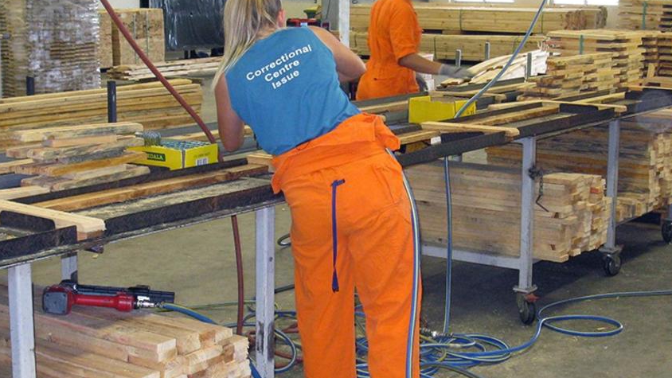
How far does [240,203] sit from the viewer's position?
3.68m

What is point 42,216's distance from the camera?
3117 mm

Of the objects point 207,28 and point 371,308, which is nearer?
point 371,308

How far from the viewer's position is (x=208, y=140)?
4573mm

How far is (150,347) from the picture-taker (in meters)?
3.28

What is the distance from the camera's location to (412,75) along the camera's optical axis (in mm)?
6859

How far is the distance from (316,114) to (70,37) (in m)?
10.2

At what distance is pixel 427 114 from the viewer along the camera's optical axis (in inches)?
223

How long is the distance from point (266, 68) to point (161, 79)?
67cm

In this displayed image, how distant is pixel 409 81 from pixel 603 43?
231 centimetres

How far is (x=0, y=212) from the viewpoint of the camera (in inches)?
127

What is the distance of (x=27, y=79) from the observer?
10.8m

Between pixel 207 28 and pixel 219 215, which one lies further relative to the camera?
pixel 207 28

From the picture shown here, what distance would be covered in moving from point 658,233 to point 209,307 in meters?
3.64

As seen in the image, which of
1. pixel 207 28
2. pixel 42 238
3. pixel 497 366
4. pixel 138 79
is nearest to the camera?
pixel 42 238

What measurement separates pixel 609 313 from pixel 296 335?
1.81 m

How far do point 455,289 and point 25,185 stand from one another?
3382 millimetres

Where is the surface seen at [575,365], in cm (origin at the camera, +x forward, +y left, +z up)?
(518, -118, -87)

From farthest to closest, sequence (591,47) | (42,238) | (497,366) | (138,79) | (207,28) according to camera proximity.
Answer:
(207,28)
(138,79)
(591,47)
(497,366)
(42,238)

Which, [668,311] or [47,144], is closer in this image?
[47,144]

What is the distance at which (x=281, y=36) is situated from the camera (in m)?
3.58

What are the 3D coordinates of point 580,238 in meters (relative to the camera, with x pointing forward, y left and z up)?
(6.05, -1.41, -0.28)

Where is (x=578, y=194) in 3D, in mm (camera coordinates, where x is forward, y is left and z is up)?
(5917, -1370, -31)
